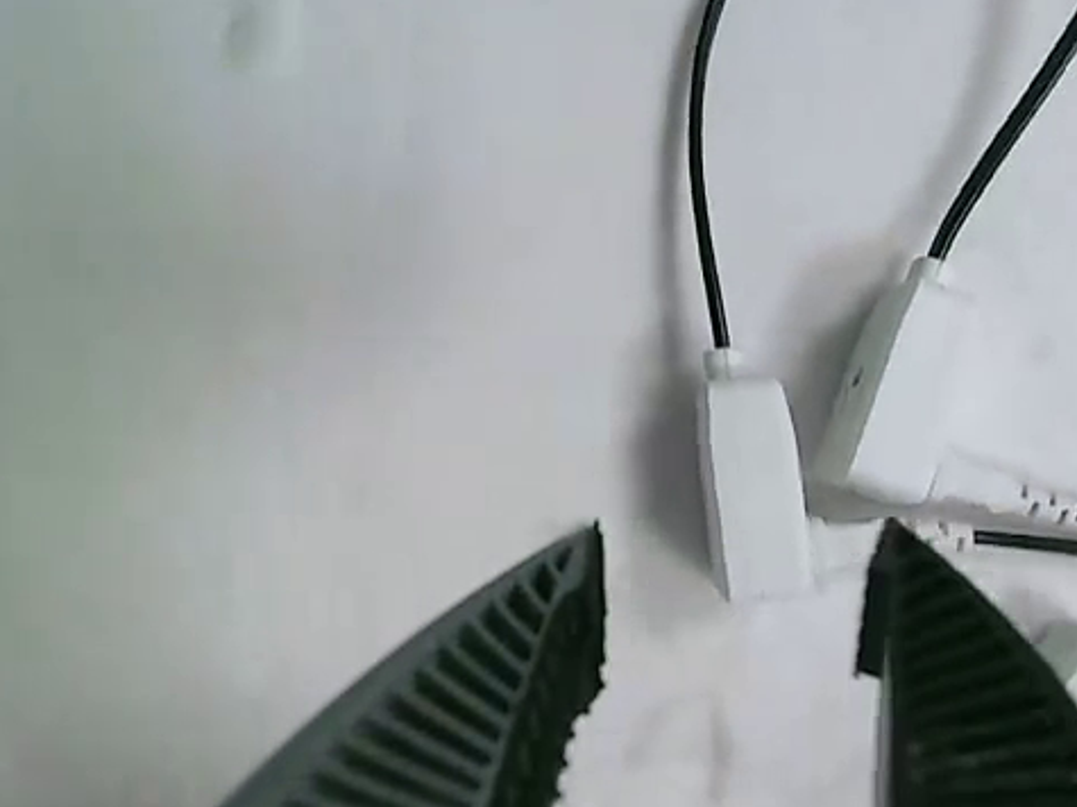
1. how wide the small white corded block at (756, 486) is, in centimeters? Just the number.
2.1
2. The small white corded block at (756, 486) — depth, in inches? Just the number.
8.6
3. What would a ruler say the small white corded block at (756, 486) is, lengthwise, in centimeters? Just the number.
4.9
